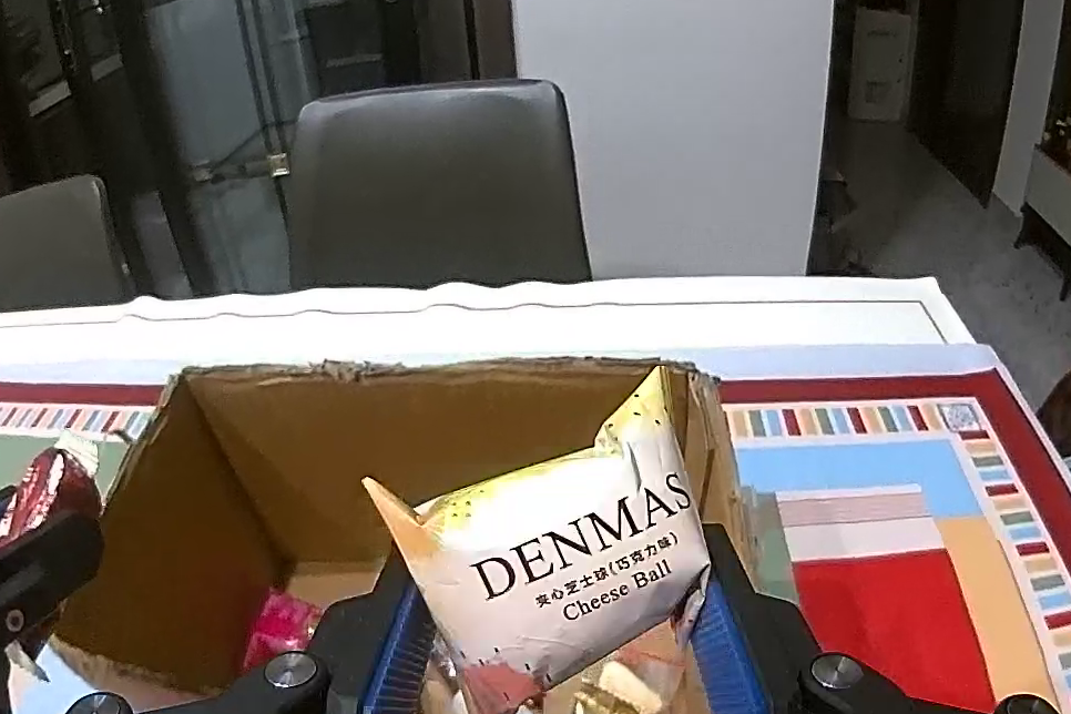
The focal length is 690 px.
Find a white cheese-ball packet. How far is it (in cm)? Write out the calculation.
Pixel: (541, 565)
Opposite edges: (430, 610), (695, 508)
Apparent span = √((695 − 430)² + (610 − 508)²) = 284 px
Actual span ≈ 4.2 cm
Distance from the camera = focal length × actual span ÷ apparent span = 690 × 4.2 ÷ 284 = 10.2 cm
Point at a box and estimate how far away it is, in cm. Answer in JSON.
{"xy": [240, 496], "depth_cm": 31.8}
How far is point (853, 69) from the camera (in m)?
2.915
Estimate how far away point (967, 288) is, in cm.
186.5
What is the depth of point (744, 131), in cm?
123.6
